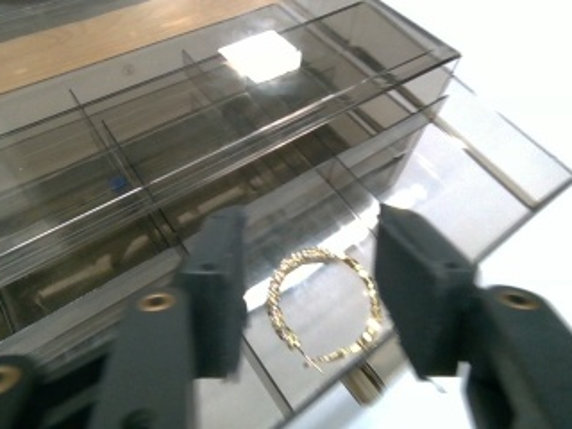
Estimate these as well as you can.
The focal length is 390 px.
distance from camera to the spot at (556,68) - 36.3 cm
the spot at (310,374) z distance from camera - 19.9 cm
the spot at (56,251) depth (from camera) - 11.4 cm
